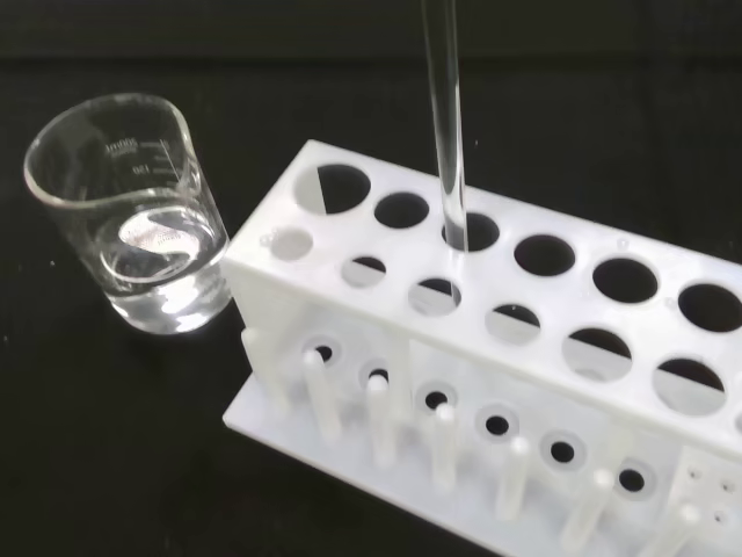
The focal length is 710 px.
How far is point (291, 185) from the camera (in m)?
0.284
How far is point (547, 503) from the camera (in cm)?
28.1
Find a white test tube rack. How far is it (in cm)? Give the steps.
Pixel: (554, 414)
Endpoints: (446, 529), (540, 208)
Size in the image = √((540 - 446)² + (529 - 208)²) = 334 px
True size ≈ 13.1 cm
Distance from the camera = focal length × true size / size in the image = 710 × 13.1 / 334 = 27.8 cm
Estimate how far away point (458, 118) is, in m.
0.210
